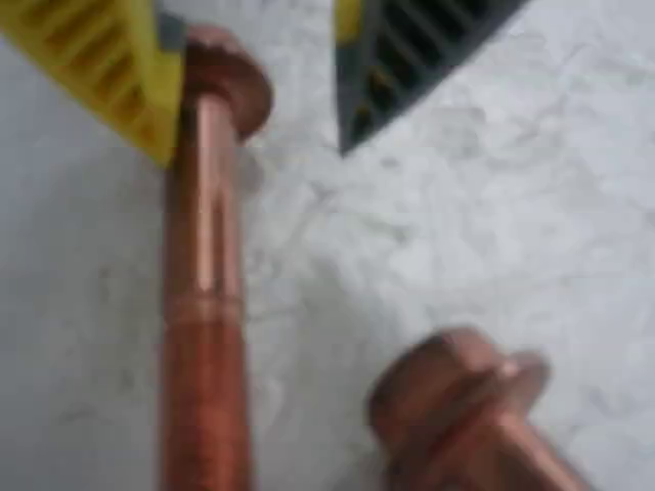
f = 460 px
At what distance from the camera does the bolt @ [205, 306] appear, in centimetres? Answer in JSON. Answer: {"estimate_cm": 10.8}
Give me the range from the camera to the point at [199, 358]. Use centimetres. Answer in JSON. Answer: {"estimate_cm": 10.6}
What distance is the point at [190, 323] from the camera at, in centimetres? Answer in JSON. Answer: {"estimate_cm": 10.8}
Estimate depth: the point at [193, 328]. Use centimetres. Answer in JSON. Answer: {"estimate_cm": 10.7}
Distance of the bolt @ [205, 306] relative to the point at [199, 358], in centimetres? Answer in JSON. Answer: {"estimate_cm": 1.2}
